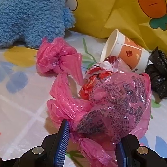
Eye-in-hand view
Question: Ranking point (72, 153) and the pink bag at pixel (112, 112) by distance from the camera, which comes out farther?
A. the pink bag at pixel (112, 112) B. point (72, 153)
Answer: B.

Question: For this image, is the camera closer to point (101, 144) or not, when compared with point (62, 31)?
A. No B. Yes
Answer: B.

Question: camera to point (3, 41) distance pls
A. 24.1 centimetres B. 11.5 centimetres
Answer: A.

Question: closest to cam between point (66, 63) and point (138, 160)?
A. point (66, 63) B. point (138, 160)
Answer: B.

